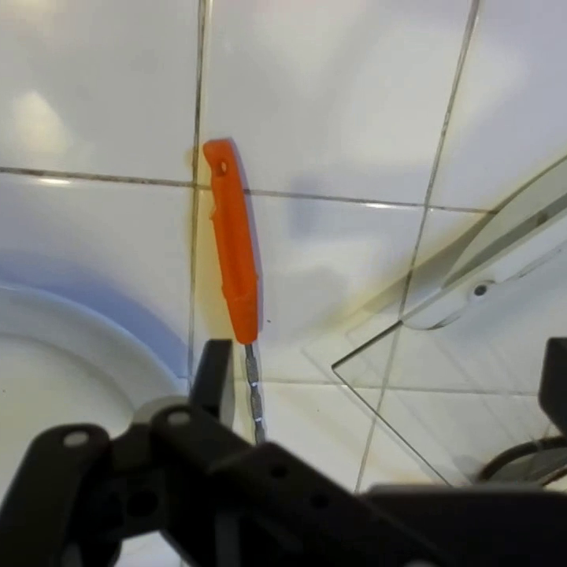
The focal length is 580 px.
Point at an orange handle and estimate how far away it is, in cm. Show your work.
Location: (231, 221)
Edges: (218, 140), (248, 343)
Apparent size = √((248 − 218)² + (343 − 140)²) = 205 px
Real size ≈ 10.2 cm
Depth = focal length × real size / apparent size = 580 × 10.2 / 205 = 28.9 cm
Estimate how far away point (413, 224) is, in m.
0.280
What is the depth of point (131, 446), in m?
0.115
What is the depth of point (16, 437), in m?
0.322
